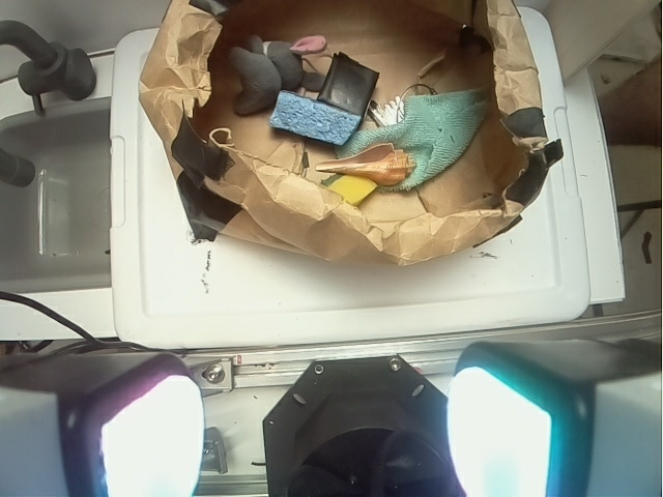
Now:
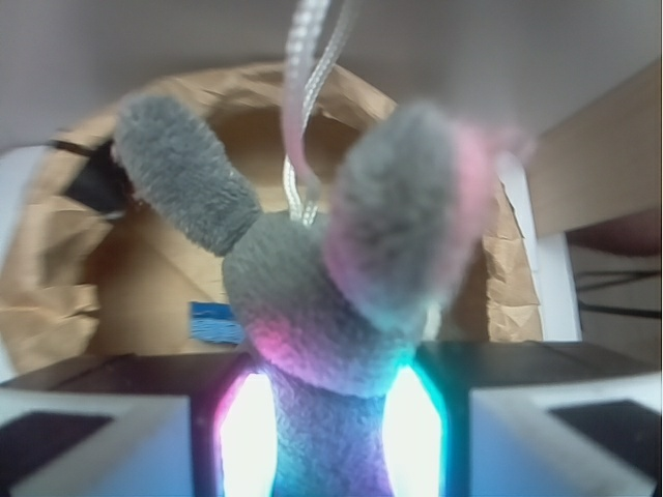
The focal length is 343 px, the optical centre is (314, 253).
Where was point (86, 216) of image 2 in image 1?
[209, 19]
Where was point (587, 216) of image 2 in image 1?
[598, 43]
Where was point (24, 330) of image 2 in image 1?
[165, 95]
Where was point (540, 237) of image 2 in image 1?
[567, 81]
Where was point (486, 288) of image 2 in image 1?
[493, 58]
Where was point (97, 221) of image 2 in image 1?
[213, 23]
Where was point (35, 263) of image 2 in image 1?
[174, 48]
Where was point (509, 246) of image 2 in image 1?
[506, 21]
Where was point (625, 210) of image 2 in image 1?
[621, 25]
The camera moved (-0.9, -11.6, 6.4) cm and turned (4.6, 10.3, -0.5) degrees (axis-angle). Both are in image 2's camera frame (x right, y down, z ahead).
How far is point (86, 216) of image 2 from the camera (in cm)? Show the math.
In image 1: (209, 19)
Lens distortion: too large to triangulate
Depth by eye ≈ 13.6 cm
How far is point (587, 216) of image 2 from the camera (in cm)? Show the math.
In image 1: (598, 43)
Lens distortion: too large to triangulate
Depth by eye ≈ 21.7 cm
